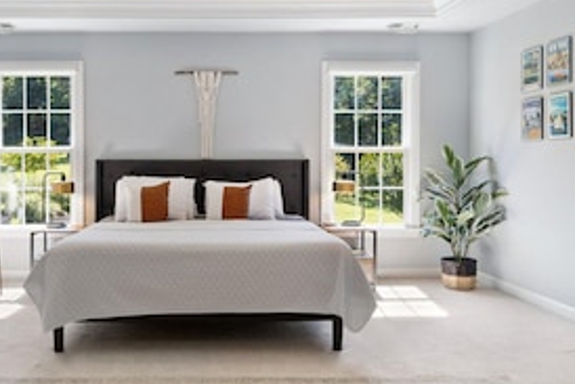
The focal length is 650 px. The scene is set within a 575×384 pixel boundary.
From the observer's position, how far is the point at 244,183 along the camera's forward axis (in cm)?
590

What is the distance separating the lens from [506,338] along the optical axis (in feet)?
14.4

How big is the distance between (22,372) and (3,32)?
11.9 feet

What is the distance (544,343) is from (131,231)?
2.72 metres

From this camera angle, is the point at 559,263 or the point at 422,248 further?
the point at 422,248

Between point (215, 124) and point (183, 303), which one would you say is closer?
point (183, 303)

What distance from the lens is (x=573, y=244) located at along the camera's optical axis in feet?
16.4

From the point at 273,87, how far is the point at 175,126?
102 cm

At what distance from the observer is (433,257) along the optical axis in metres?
6.55

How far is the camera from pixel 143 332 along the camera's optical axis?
421 centimetres

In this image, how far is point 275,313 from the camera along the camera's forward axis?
152 inches

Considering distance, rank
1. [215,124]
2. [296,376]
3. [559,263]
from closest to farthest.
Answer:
[296,376] < [559,263] < [215,124]

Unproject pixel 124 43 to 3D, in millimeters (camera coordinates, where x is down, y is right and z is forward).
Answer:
(-1435, -1571, 5979)

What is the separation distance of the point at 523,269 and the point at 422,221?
1117mm

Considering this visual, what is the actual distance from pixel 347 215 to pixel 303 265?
8.42 ft

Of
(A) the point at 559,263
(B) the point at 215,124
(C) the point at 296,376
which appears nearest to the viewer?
(C) the point at 296,376

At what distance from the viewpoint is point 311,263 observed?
3.90 meters

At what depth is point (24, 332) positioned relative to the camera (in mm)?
4081

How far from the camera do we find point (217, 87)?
6.08 metres

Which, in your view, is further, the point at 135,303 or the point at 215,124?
the point at 215,124

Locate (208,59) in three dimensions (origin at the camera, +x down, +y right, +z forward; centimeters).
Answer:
(-127, -77, 610)

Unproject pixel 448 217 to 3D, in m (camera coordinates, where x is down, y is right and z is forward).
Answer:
(0.21, 1.37, 6.02)

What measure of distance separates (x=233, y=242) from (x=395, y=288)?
2.39 metres
